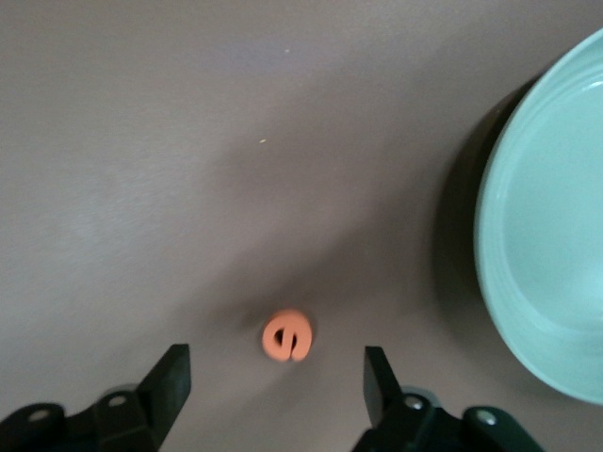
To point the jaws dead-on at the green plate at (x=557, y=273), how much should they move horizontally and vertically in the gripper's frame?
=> 14.8 centimeters to the right / 3.1 centimeters up.
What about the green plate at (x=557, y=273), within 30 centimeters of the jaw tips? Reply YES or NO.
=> YES.
